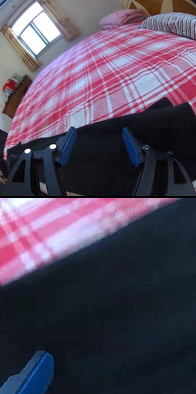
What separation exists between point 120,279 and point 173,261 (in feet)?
0.136

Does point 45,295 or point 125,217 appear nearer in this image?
point 45,295

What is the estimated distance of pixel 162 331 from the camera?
12.1 centimetres

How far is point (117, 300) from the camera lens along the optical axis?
0.135 m

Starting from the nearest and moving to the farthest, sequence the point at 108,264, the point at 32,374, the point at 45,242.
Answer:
1. the point at 32,374
2. the point at 108,264
3. the point at 45,242

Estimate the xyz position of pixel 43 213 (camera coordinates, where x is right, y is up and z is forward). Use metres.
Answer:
(-0.058, 0.084, 0.211)

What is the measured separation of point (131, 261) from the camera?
0.491ft

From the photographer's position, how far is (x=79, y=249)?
15.6cm

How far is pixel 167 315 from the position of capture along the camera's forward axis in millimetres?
127

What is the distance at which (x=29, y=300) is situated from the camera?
0.133 meters

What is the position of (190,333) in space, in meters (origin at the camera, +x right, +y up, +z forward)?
(0.054, -0.022, 0.119)

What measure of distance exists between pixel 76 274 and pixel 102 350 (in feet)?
0.176

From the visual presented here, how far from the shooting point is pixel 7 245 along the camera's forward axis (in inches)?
7.35

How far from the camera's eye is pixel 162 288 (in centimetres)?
13.7

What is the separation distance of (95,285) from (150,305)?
0.122 feet

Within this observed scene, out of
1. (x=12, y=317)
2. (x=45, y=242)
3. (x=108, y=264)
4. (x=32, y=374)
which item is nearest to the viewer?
(x=32, y=374)

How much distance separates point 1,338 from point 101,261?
0.083m

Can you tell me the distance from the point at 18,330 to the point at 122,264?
0.265 feet

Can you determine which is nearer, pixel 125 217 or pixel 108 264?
pixel 108 264

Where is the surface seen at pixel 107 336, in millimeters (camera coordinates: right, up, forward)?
(5, -23, 123)

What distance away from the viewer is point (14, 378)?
87mm

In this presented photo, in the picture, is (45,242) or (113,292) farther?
(45,242)

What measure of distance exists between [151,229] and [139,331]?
0.288ft
